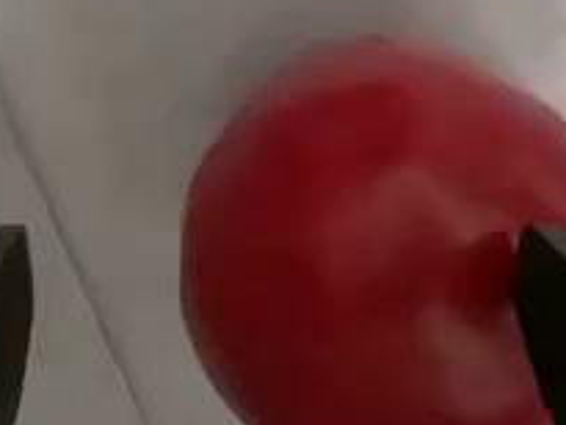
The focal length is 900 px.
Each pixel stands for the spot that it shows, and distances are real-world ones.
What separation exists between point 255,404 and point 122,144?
63 millimetres

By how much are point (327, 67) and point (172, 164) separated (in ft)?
0.148

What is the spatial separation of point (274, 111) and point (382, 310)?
0.108 feet

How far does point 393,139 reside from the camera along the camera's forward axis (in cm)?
12.1

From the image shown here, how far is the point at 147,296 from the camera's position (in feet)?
0.604

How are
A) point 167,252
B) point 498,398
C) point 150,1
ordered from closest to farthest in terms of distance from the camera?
point 498,398
point 150,1
point 167,252

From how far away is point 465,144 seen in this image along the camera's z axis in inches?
4.79

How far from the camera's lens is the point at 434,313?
0.383ft

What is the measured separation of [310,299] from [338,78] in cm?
3.4

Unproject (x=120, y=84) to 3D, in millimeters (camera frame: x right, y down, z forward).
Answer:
(-31, -24, 164)

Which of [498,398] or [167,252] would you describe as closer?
[498,398]

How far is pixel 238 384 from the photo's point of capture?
0.128m

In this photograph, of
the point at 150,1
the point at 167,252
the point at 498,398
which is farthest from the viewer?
the point at 167,252

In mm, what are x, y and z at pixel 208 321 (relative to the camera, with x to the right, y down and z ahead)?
(-11, 15, 130)

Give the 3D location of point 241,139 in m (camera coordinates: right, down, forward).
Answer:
(-0.006, -0.011, 0.131)

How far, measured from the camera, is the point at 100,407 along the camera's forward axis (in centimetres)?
19.7

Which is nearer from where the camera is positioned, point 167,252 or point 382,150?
point 382,150

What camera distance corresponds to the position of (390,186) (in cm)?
11.8

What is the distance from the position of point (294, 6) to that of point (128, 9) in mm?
30

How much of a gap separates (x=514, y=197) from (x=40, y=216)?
97 mm

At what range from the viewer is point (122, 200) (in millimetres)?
175

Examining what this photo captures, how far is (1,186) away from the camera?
6.90 inches
